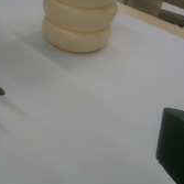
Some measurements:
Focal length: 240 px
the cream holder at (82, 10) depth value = 30.4 cm
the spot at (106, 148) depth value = 22.8 cm
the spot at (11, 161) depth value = 19.4 cm
